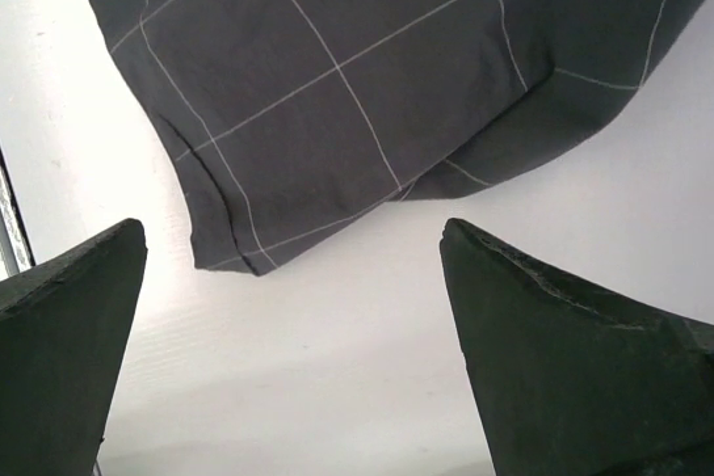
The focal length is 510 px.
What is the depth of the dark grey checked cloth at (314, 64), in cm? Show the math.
Actual span ≈ 32.9 cm
Edges: (117, 64), (656, 64)
Span in the image = 656 − 117 = 539 px
Distance = focal length × actual span ÷ span in the image = 510 × 32.9 ÷ 539 = 31.1 cm
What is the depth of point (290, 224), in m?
0.328
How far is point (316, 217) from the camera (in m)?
0.329
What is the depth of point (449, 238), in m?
0.142
